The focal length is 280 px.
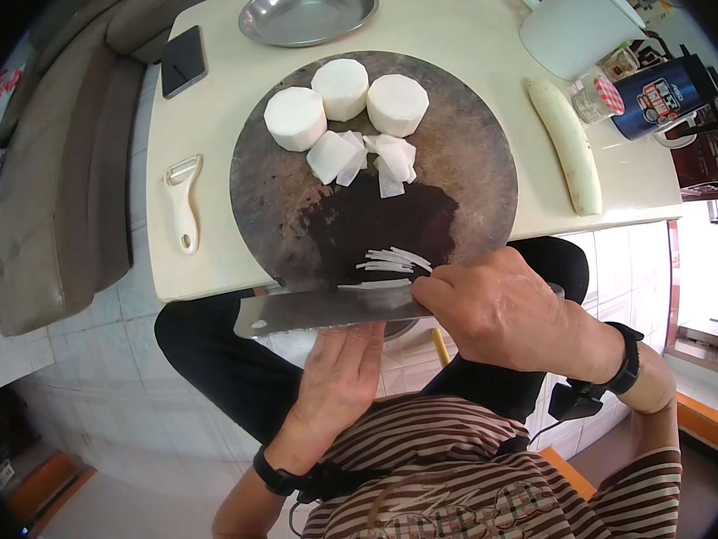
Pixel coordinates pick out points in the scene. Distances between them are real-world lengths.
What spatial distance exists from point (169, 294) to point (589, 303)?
1289 millimetres

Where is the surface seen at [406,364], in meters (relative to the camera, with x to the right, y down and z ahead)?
(0.141, 0.285, 0.788)

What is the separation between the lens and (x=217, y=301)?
0.330m

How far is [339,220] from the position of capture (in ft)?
0.861

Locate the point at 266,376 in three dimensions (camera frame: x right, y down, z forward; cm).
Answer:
(-13.1, 14.9, 35.2)

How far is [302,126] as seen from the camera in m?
0.217

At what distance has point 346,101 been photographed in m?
0.226

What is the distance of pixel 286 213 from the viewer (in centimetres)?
26.0

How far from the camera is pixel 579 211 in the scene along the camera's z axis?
0.291m

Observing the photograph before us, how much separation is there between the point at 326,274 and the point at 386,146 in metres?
0.137

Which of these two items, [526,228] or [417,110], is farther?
[526,228]

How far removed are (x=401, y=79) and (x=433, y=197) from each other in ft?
0.412

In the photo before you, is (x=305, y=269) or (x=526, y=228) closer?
(x=305, y=269)

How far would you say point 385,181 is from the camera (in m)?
0.261

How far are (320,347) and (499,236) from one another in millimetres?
214

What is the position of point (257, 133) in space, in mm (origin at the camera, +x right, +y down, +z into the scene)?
(-109, -147, 256)

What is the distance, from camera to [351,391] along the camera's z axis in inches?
8.44

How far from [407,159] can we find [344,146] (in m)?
0.061

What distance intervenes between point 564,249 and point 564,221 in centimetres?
4.3

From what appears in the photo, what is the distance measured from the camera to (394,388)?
0.790m
